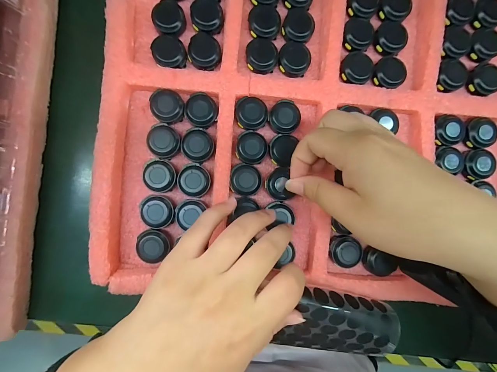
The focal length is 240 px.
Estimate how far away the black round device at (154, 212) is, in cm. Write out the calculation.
Edge pixels: (139, 212), (174, 212)
Actual span ~ 3.2 cm
Apparent span = 174 - 139 = 35 px
Depth = focal length * actual span / apparent span = 240 * 3.2 / 35 = 21.9 cm
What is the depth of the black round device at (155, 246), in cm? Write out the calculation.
Edge pixels: (135, 246), (170, 246)
Actual span ~ 3.2 cm
Apparent span = 170 - 135 = 35 px
Depth = focal length * actual span / apparent span = 240 * 3.2 / 35 = 21.9 cm
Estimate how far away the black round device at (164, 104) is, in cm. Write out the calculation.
Edge pixels: (167, 88), (167, 123)
Actual span ~ 3.2 cm
Apparent span = 123 - 88 = 35 px
Depth = focal length * actual span / apparent span = 240 * 3.2 / 35 = 21.9 cm
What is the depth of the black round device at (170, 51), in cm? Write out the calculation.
Edge pixels: (151, 51), (186, 51)
Actual span ~ 3.2 cm
Apparent span = 186 - 151 = 35 px
Depth = focal length * actual span / apparent span = 240 * 3.2 / 35 = 21.9 cm
